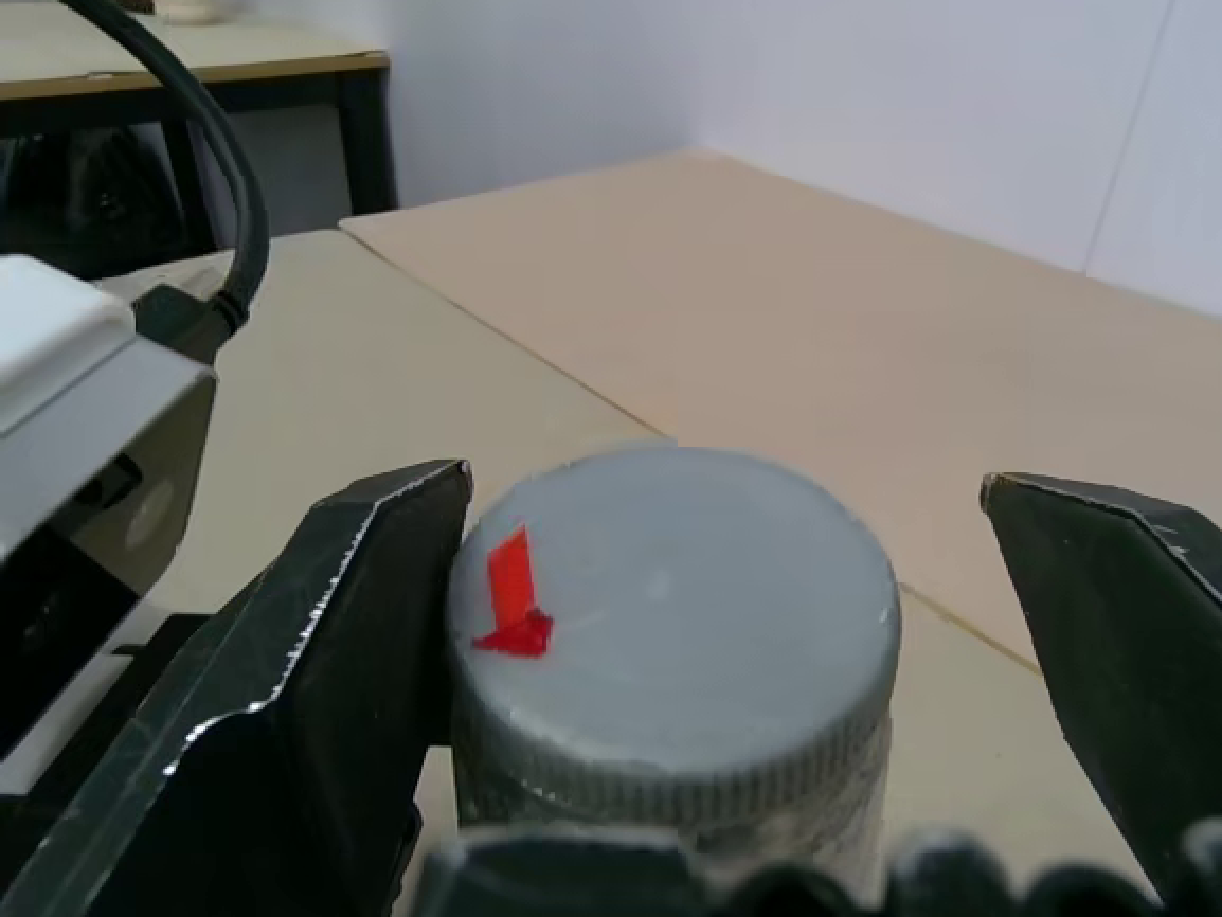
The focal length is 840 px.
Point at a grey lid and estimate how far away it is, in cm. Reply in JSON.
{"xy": [712, 678], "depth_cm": 6.9}
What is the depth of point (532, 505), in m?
0.086
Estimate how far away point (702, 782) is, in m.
0.063
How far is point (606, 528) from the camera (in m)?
0.084
